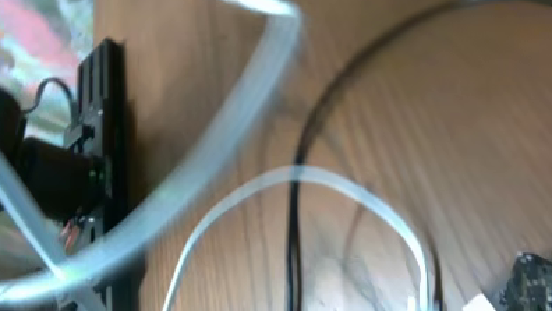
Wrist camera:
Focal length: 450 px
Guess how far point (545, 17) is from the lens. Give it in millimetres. Around 223 mm
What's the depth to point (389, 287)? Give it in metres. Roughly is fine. Around 0.23 m
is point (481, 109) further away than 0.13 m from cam Yes
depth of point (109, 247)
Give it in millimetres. Around 363 mm
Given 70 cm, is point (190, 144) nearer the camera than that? Yes
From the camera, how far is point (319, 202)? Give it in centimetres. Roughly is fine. Around 27 cm
